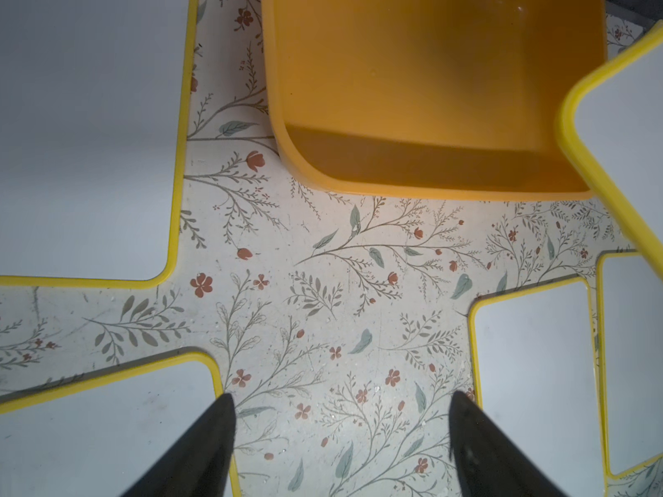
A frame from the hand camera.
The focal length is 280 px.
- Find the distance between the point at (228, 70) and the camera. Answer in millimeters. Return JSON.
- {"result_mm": 233}
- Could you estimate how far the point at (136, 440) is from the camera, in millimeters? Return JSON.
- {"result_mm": 210}
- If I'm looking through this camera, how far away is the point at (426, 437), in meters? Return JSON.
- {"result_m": 0.290}
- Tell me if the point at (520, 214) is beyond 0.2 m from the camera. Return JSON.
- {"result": true}
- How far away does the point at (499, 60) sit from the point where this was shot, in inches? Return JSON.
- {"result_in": 12.7}
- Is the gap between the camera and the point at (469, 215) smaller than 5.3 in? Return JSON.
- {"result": false}
